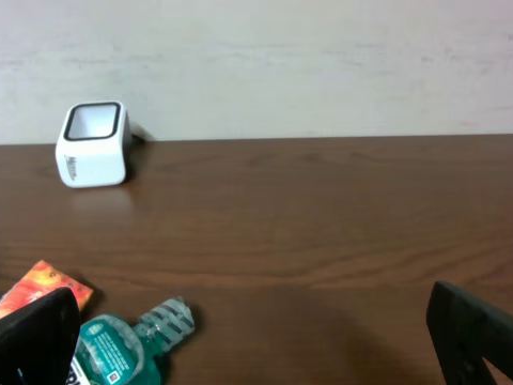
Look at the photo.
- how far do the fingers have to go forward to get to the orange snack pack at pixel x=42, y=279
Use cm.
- 14.6 cm forward.
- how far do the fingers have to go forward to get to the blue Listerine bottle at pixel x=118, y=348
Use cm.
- 8.9 cm forward.
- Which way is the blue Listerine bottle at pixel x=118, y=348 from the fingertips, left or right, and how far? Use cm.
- Looks like 8.4 cm to the left.
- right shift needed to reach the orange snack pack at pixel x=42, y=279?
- No.
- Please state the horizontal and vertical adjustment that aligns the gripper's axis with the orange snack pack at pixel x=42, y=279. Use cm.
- You'd move 16.4 cm to the left and 10.7 cm down.
